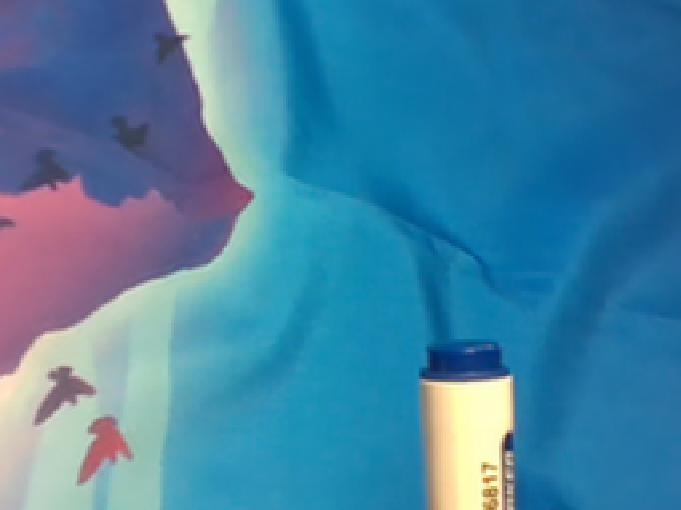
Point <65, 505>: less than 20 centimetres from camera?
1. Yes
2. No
2.
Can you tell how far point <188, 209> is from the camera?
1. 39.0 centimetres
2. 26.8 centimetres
1.
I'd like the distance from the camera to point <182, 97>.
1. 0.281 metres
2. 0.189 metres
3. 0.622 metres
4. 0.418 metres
4.
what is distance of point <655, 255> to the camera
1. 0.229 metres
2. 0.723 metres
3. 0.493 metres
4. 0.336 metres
3.
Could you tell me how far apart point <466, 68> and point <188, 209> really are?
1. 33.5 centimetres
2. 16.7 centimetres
2.
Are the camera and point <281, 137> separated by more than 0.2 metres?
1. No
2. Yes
2.
